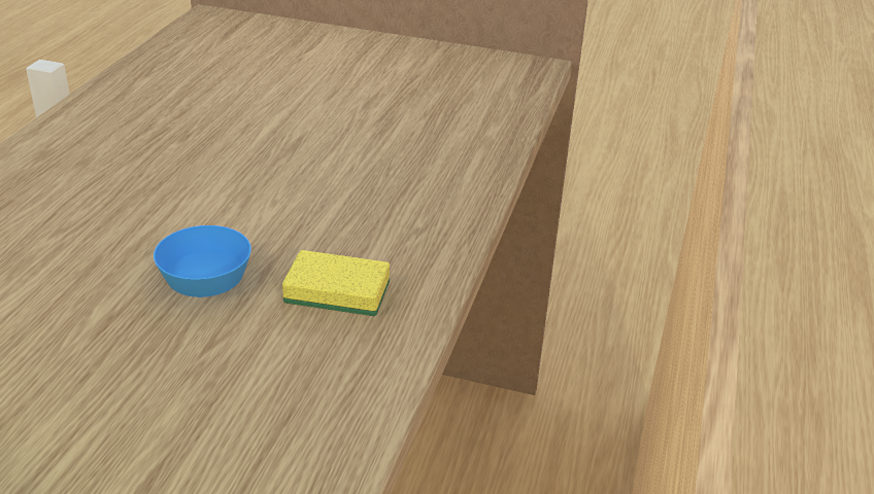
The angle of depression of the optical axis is 34°.
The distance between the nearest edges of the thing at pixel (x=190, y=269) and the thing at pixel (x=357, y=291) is 2 in.
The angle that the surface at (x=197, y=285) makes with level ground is 72°.
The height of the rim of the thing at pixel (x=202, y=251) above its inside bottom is 1 in.
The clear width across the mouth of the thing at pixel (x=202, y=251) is 4 in.
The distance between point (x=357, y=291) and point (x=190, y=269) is 8 in.
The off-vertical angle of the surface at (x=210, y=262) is 90°.
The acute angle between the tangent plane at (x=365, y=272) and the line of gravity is 90°.
